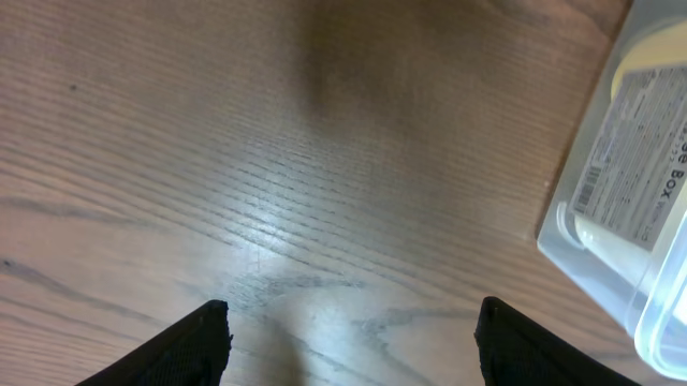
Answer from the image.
Q1. How much do the fingers need to go left or right to get in line with the container at x=614, y=242?
A1. right 12.9cm

Q2. If we only count the gripper's forward direction, how far is the container at x=614, y=242 from the fingertips?
A2. 6.9cm

